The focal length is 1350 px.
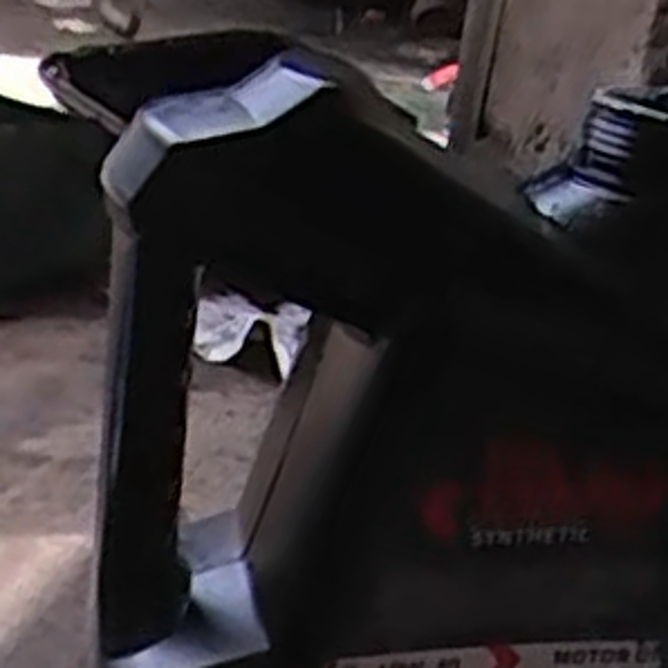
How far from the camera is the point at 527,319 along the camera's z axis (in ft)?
1.26

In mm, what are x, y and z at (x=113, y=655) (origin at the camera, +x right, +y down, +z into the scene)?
(-69, 100, 416)

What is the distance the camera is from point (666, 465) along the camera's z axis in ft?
1.30

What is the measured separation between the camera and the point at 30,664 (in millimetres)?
580

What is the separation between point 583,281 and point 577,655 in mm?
119

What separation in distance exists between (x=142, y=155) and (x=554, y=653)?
0.640 feet

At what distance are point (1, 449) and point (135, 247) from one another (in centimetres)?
39.9

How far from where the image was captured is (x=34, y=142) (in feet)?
3.21

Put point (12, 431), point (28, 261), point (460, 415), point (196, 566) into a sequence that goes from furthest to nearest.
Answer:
point (28, 261)
point (12, 431)
point (196, 566)
point (460, 415)

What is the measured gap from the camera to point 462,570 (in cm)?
39.8

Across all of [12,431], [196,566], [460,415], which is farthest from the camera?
[12,431]

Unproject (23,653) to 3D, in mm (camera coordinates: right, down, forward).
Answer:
(-136, 140, 585)

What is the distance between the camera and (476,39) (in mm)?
1304

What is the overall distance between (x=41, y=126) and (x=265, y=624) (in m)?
0.65

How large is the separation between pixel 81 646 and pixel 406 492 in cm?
26.5

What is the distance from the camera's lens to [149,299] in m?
0.39

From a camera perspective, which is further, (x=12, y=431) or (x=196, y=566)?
(x=12, y=431)

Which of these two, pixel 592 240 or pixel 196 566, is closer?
pixel 592 240

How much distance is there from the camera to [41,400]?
0.82m

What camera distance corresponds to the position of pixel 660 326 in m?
0.39

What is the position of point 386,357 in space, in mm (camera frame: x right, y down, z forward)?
(15, 7, 384)

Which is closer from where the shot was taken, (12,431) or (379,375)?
(379,375)

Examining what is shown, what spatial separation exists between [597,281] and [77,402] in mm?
499
